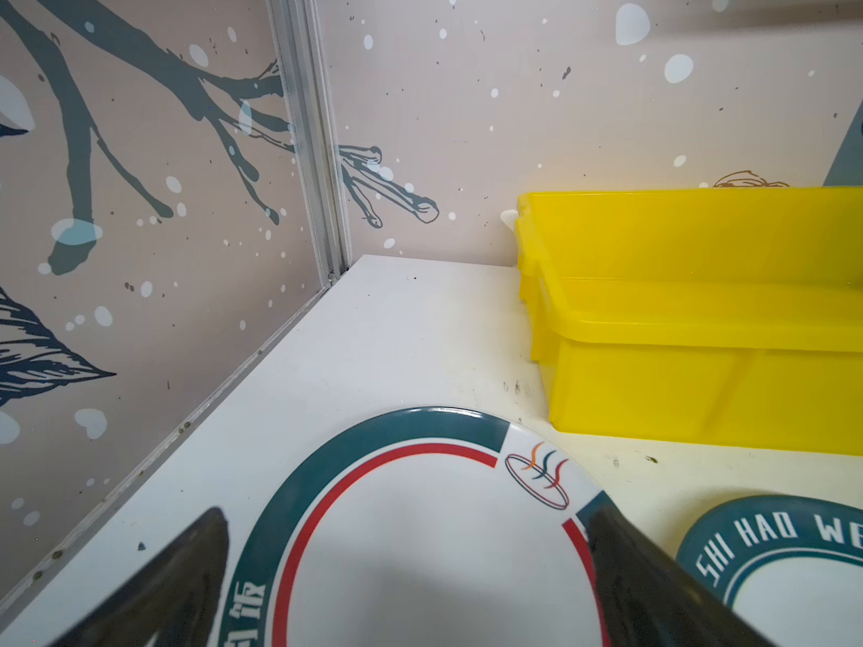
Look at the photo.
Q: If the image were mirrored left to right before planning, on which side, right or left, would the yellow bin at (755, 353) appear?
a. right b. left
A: b
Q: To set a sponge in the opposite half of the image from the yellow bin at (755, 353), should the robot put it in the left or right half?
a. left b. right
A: a
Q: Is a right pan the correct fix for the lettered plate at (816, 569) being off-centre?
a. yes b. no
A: a
